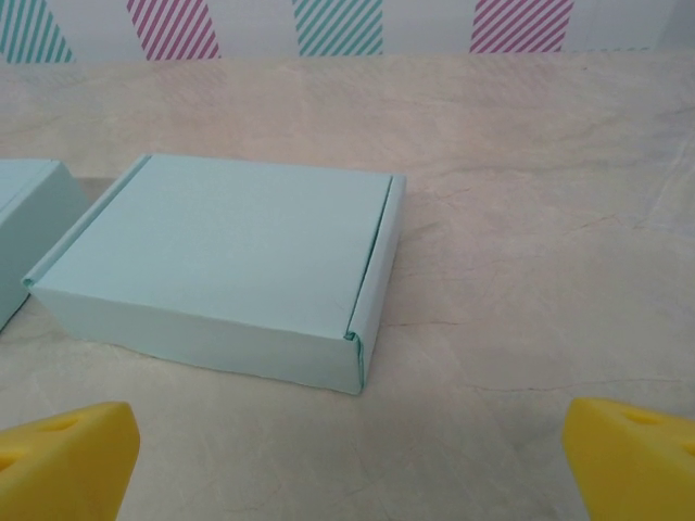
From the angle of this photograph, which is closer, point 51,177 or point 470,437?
point 470,437

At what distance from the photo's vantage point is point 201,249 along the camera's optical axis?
0.626 ft

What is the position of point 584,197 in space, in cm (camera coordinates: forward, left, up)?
(25.7, -14.7, 3.9)

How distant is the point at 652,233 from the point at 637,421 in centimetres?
20.0

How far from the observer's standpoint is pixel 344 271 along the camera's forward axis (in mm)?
175

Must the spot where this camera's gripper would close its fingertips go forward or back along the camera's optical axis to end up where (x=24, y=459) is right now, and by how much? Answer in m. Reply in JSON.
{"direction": "back", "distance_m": 0.026}

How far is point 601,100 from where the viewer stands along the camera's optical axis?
0.332m

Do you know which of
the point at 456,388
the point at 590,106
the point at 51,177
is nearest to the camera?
the point at 456,388

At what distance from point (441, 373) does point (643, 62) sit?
364 mm

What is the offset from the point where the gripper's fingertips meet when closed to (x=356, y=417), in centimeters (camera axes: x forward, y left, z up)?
(8.3, -0.4, -2.9)

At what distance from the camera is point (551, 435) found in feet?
0.542

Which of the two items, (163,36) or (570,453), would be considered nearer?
(570,453)

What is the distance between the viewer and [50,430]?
7.7 cm

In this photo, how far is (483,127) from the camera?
31.7 cm

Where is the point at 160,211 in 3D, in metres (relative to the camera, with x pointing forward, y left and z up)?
(0.211, 0.091, 0.025)

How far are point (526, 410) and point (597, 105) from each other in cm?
26.8

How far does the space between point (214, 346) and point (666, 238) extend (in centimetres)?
24.1

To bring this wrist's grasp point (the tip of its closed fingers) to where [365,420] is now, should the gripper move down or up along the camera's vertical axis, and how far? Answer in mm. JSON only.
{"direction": "down", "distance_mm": 30}

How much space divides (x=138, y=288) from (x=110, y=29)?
16.24 inches

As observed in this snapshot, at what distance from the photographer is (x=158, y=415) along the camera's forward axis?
18.3 centimetres

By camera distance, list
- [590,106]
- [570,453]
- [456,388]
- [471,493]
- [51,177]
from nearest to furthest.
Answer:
[570,453] < [471,493] < [456,388] < [51,177] < [590,106]

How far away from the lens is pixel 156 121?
1.182 ft

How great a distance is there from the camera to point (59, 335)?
215 millimetres

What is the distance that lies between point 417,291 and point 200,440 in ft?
0.397

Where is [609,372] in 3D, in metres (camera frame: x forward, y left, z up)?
(0.181, -0.114, -0.047)

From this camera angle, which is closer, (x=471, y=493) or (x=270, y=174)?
(x=471, y=493)

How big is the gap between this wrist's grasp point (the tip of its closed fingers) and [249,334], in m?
0.084
